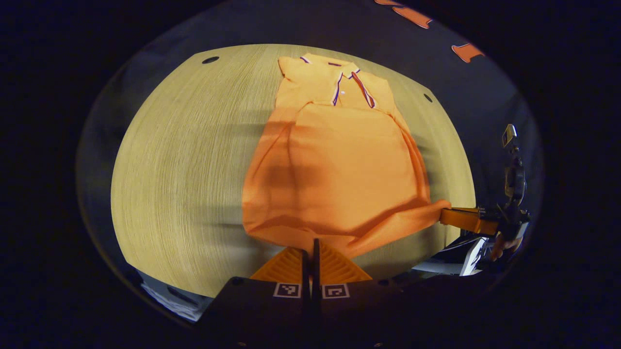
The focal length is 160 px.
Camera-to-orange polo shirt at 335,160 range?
23.3 cm

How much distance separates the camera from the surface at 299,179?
21.1 cm

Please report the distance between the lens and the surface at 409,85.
44.6 cm

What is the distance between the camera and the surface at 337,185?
22.0 cm

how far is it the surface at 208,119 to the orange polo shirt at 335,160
23.3 cm

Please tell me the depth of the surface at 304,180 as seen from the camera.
21.1 cm

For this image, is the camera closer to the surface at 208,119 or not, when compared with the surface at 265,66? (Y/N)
Y

